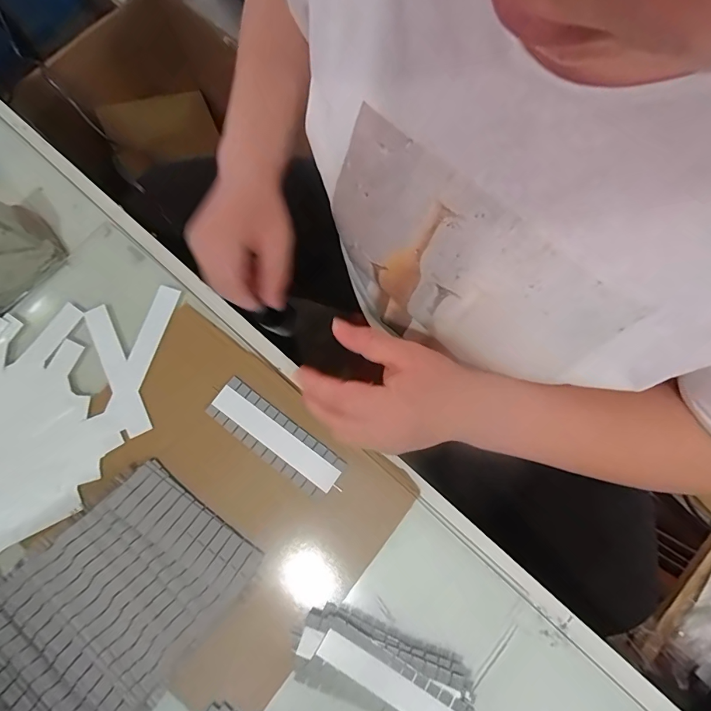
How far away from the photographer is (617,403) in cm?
29.3

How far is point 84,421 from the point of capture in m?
0.361

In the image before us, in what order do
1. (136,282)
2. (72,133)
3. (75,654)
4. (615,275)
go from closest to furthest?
(615,275)
(75,654)
(136,282)
(72,133)

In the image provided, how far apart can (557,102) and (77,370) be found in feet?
1.354

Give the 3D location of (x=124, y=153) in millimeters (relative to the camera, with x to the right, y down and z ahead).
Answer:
(-500, -436, 895)

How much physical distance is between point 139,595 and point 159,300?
0.243 metres

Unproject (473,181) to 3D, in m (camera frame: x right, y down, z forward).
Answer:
(0.069, -0.102, 0.241)

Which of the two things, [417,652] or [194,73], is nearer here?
[417,652]

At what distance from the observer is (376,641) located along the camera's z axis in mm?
319

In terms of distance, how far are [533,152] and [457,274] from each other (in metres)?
0.090

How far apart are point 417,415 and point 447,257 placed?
11.1cm

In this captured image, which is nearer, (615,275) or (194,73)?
(615,275)

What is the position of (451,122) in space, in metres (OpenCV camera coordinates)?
(0.053, -0.130, 0.231)

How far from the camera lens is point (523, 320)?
0.880ft

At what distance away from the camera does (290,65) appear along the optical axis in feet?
1.146

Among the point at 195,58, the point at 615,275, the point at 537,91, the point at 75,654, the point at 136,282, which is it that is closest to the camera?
the point at 537,91

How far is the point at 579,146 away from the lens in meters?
0.194

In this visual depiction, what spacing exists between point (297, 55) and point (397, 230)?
7.40 inches

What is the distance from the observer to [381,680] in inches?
12.41

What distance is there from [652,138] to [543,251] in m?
0.071

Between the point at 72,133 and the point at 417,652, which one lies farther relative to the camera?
the point at 72,133

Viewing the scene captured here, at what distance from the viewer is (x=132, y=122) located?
0.881m

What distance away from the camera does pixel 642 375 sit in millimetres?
261
